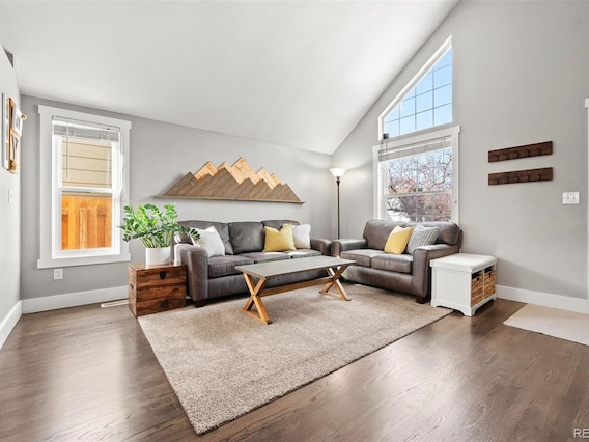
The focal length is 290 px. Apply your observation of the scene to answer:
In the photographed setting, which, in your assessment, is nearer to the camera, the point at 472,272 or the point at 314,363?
the point at 314,363

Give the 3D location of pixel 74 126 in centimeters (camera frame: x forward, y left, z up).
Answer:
(332, 240, 104)

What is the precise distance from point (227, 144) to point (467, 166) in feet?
10.8

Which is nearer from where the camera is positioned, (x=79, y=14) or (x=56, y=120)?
(x=79, y=14)

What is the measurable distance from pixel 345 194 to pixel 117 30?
12.5 ft

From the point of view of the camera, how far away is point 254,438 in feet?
4.13

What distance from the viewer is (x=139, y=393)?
1610mm

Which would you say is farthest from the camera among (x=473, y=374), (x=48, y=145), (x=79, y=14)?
(x=48, y=145)

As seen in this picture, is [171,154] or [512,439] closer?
[512,439]

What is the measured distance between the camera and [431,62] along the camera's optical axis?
4.09 m

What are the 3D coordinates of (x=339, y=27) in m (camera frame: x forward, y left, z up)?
(3.44, -0.55, 2.30)

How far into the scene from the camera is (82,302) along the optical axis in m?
3.29

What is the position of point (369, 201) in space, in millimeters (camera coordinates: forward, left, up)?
(4838, -1275, 322)

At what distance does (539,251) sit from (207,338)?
345 centimetres

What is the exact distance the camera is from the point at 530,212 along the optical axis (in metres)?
3.08

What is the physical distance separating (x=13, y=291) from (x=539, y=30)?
581 centimetres

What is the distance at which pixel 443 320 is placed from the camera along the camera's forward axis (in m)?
2.62

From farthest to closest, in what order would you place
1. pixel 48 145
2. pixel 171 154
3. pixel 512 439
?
pixel 171 154 > pixel 48 145 > pixel 512 439

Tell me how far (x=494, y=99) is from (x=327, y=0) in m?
2.23

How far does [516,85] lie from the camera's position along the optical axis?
3.17 metres

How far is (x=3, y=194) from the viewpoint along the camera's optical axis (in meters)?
2.38

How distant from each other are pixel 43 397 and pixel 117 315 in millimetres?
1372

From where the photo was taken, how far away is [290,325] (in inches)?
99.6
